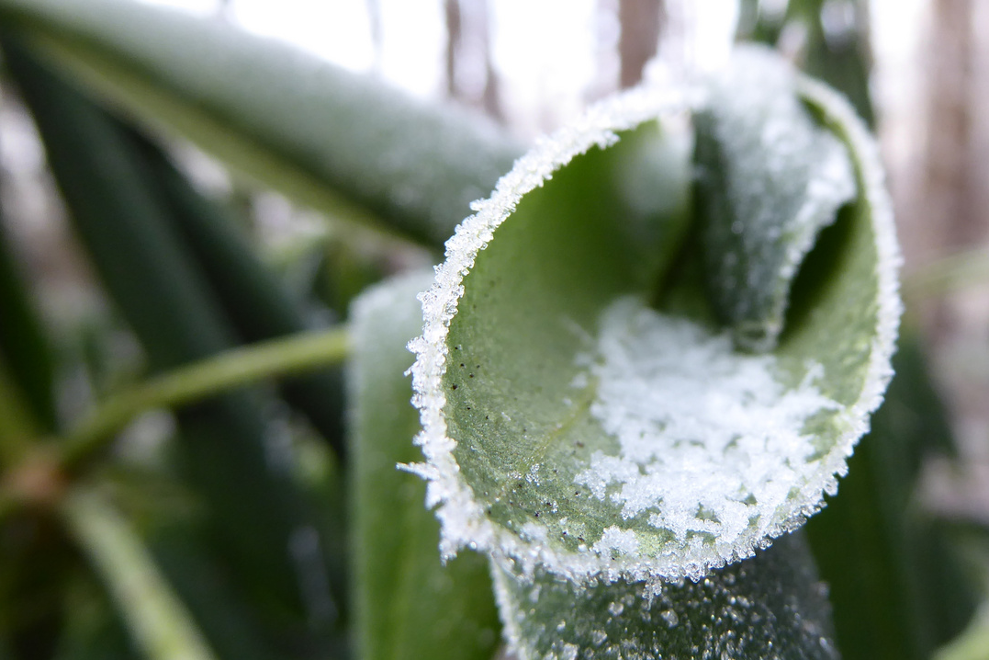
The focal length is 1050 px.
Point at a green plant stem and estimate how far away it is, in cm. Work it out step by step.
Location: (206, 384)
Endpoints: (61, 448), (346, 334)
Size in pixels = sqrt((346 - 61)^2 + (448 - 334)^2) = 307 px
Physical size ≈ 2.1 cm
Distance from the camera = focal length * physical size / size in pixels = 1050 * 2.1 / 307 = 7.2 cm
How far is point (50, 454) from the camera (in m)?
0.085
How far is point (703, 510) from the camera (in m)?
0.024
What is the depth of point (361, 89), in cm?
5.0
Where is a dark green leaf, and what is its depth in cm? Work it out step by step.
Location: (169, 321)
Endpoints: (10, 42), (296, 607)
Size in pixels = sqrt((296 - 10)^2 + (607 - 42)^2) = 633 px
Physical size ≈ 5.1 cm
Distance from the camera = focal length * physical size / size in pixels = 1050 * 5.1 / 633 = 8.5 cm
